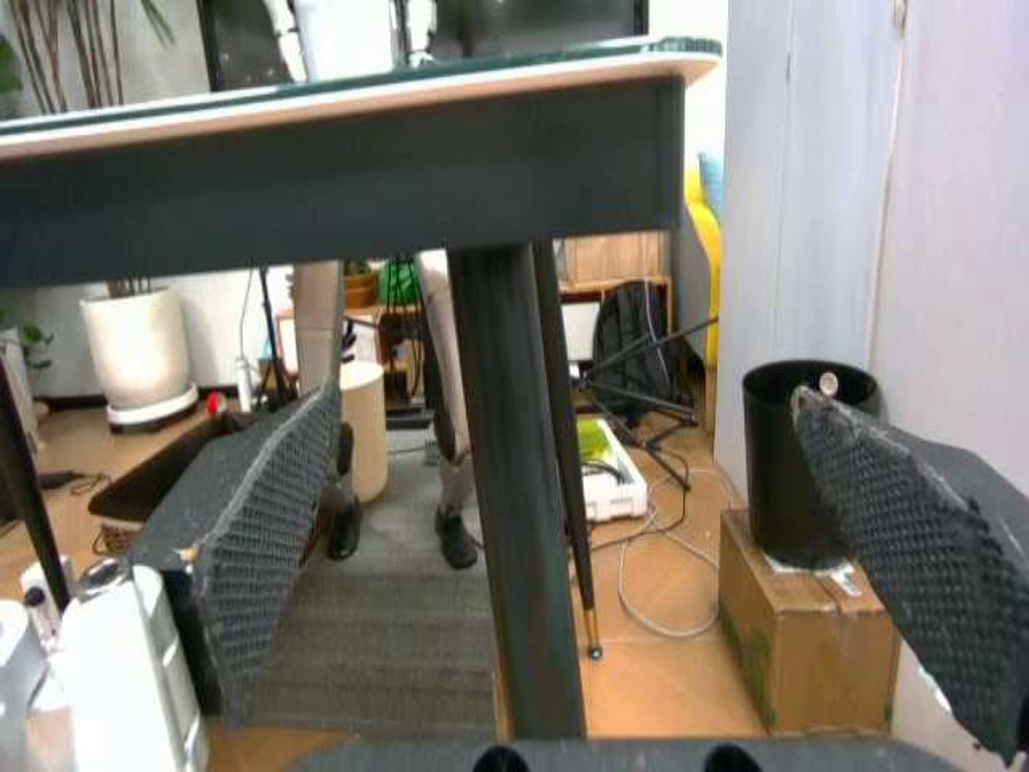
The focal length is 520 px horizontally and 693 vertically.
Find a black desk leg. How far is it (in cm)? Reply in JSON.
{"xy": [491, 280], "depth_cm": 26.9}
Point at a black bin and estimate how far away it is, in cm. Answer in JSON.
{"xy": [791, 523], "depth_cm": 92.8}
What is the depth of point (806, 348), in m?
1.144
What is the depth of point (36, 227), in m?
0.224
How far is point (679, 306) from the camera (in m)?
2.127
